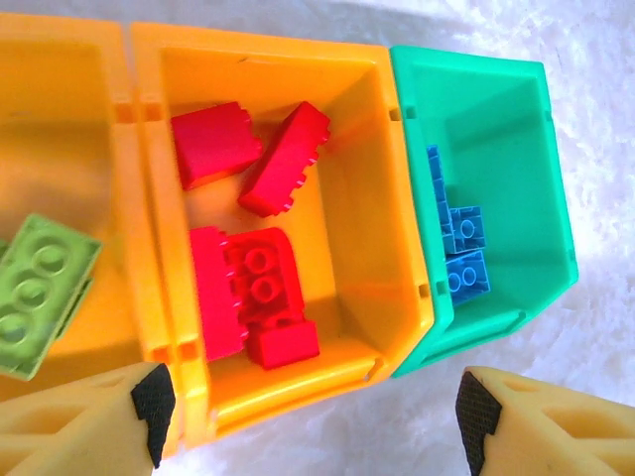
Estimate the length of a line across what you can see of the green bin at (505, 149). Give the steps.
Real span ≈ 18.3 cm
Edges: (484, 56), (485, 342)
Span in pixels = sqrt((485 - 484)^2 + (342 - 56)^2) = 286 px
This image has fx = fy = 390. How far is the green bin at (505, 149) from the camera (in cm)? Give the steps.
Distance from the camera = focal length * real span / span in pixels = 390 * 18.3 / 286 = 25.0 cm
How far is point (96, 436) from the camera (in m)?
0.064
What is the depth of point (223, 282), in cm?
19.4
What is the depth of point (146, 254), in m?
0.139
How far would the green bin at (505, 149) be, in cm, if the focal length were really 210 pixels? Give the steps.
Distance from the camera = focal length * real span / span in pixels = 210 * 18.3 / 286 = 13.4 cm
